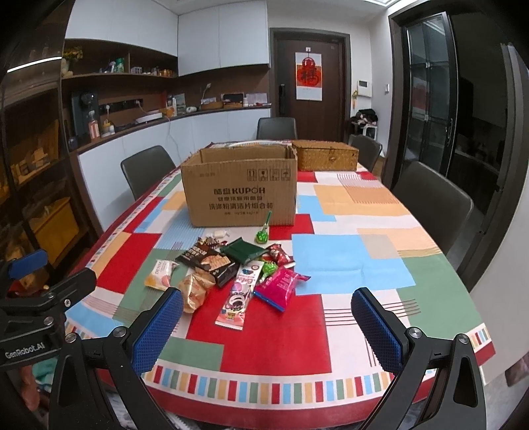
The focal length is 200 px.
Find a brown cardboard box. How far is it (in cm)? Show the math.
Pixel: (232, 187)
Edge pixels: (183, 186), (296, 184)
Span in the image = √((296 - 183)² + (186 - 184)²) = 113 px
Actual span ≈ 22.8 cm
Distance from the camera = focal length × actual span / span in the image = 200 × 22.8 / 113 = 40.4 cm
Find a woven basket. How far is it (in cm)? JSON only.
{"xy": [316, 155], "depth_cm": 72.4}
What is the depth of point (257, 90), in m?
2.013
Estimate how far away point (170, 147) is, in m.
1.619
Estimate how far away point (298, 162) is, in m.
0.762
